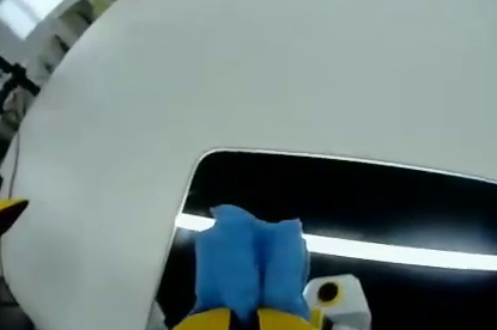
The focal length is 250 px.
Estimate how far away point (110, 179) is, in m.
0.22
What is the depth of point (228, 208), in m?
0.13
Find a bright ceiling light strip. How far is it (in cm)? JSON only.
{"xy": [326, 245], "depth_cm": 12.9}
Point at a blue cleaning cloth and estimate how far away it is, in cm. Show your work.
Pixel: (250, 260)
Endpoints: (196, 262), (306, 264)
Span in pixels = sqrt((306 - 196)**2 + (264 - 262)**2) = 110 px
Actual span ~ 5.2 cm
Distance from the camera = focal length * actual span / span in pixels = 250 * 5.2 / 110 = 11.8 cm
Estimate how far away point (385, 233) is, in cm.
11.8
